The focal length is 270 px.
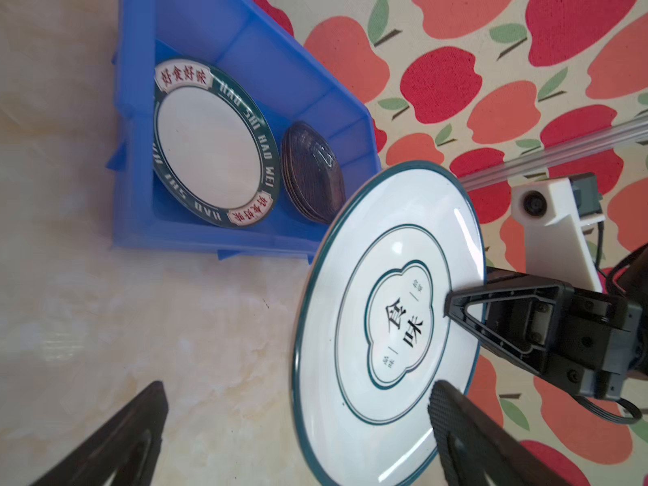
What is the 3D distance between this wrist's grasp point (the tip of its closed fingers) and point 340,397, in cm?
4.8

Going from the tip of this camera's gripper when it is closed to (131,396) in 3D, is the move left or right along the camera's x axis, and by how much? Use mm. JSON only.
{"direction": "left", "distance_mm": 145}

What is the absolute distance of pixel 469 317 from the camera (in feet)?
0.699

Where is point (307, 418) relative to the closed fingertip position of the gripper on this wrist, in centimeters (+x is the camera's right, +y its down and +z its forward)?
(0.2, 2.0, 2.0)

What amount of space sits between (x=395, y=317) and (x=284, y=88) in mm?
333

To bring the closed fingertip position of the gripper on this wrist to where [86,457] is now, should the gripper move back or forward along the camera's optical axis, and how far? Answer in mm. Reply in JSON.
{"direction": "back", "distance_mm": 36}

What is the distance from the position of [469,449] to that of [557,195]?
21.0 cm

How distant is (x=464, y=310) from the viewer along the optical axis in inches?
8.32

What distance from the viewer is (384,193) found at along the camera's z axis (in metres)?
0.142

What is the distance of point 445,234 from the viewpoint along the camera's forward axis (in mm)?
195

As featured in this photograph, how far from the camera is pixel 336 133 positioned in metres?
0.488

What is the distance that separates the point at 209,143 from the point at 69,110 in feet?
0.382

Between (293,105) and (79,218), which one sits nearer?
(79,218)

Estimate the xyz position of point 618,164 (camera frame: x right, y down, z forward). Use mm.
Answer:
(673, -170, 690)

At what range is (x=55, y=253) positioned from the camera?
0.603 ft

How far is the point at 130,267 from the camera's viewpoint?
8.71 inches

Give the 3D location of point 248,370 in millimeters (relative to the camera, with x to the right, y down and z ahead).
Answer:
(-86, 132, 298)

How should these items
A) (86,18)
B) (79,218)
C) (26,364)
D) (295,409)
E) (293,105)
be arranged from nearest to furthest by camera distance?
(295,409) → (26,364) → (79,218) → (86,18) → (293,105)

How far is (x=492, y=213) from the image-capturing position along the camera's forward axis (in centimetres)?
81.9

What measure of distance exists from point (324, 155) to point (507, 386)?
690 millimetres

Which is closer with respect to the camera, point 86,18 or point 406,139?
point 86,18

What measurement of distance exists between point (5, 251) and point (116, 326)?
85mm

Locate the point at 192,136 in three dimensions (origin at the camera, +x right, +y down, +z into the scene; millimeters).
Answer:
(-136, -102, 266)

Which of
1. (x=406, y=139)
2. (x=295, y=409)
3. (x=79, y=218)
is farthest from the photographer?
(x=406, y=139)

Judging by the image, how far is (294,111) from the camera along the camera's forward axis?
422 mm

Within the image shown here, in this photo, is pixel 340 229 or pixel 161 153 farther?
pixel 161 153

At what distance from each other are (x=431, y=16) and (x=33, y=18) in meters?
0.503
